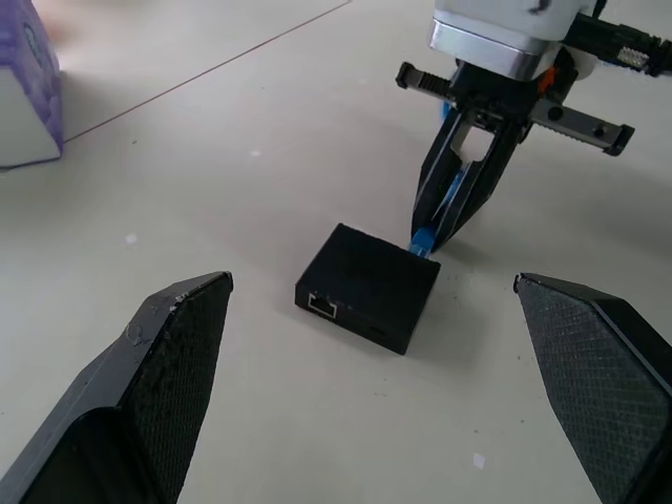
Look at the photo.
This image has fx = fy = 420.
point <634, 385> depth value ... 6.2 centimetres
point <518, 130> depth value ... 19.5 centimetres
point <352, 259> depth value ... 19.6 centimetres
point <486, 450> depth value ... 15.5 centimetres
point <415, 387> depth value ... 17.1 centimetres
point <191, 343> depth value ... 7.6 centimetres
